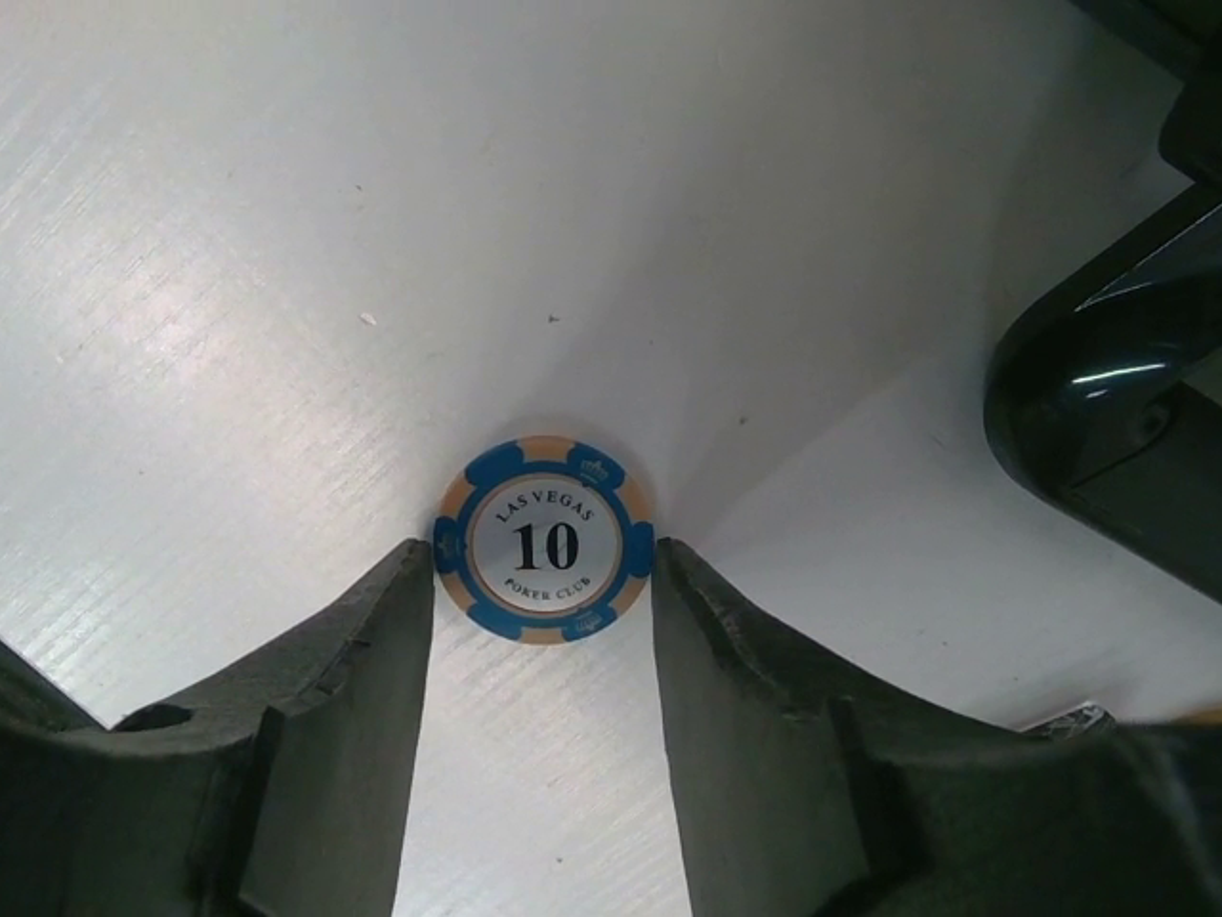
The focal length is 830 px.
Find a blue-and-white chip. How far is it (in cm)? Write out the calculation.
Pixel: (541, 530)
Endpoints: (468, 616), (619, 464)
Size in pixels = √((619 − 468)² + (616 − 464)²) = 214 px
Actual size ≈ 4.0 cm
Distance = focal length × actual size / size in pixels = 830 × 4.0 / 214 = 15.5 cm
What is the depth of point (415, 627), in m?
0.126
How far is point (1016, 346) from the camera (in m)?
0.124
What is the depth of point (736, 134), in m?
0.130
